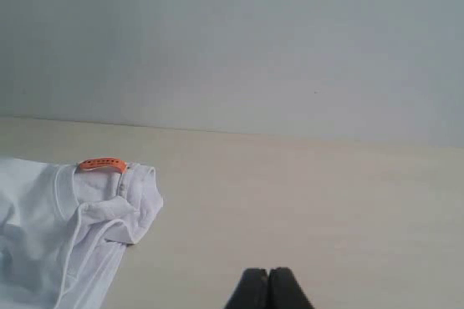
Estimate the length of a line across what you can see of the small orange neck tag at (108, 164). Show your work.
True size: about 4.6 cm
Edge pixels: (82, 162), (126, 166)
Size in the image = sqrt((126 - 82)^2 + (166 - 162)^2) = 44 px
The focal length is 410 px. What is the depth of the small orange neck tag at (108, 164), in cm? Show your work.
Distance = focal length * true size / size in the image = 410 * 4.6 / 44 = 42.9 cm
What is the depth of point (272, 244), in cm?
41.6
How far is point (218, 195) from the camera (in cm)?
48.9
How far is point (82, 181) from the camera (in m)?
0.438
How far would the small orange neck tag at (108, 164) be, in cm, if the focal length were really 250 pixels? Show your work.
Distance = focal length * true size / size in the image = 250 * 4.6 / 44 = 26.1 cm
